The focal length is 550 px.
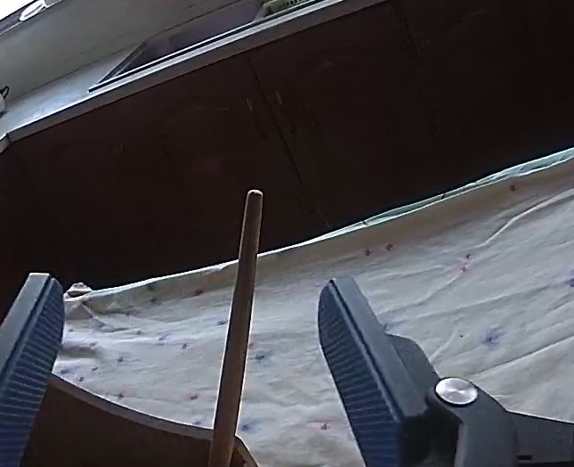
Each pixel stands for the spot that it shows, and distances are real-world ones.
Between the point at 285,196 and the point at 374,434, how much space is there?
1269 mm

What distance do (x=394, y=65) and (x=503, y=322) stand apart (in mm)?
886

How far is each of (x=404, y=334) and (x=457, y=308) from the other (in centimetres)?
4.2

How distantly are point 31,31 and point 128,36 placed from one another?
1.329ft

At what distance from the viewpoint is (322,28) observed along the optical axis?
1.094 m

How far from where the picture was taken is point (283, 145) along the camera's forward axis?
4.166 ft

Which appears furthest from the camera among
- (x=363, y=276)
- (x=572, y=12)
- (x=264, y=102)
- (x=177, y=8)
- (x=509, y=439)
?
(x=177, y=8)

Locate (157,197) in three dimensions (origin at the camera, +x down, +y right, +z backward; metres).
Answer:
(-0.091, -0.332, -1.391)

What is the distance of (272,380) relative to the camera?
1.269ft

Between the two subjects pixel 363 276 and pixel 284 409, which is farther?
pixel 363 276

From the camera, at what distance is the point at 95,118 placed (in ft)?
4.172

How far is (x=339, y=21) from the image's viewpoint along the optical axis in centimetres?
108.2

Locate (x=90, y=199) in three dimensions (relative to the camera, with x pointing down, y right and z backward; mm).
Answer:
(-86, -530, -1418)

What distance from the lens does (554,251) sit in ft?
1.226

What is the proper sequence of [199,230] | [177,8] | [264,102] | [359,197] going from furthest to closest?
[177,8] > [199,230] > [359,197] > [264,102]

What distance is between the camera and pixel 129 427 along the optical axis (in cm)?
17.8

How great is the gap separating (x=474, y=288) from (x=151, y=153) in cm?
106.9

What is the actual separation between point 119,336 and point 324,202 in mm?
906

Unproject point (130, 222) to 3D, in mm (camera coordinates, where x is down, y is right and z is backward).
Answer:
(-26, -423, -1450)

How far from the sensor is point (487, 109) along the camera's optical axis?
1154 millimetres

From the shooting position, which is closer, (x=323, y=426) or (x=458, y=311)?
(x=323, y=426)

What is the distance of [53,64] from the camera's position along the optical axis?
1.786 m

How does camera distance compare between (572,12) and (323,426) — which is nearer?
(323,426)
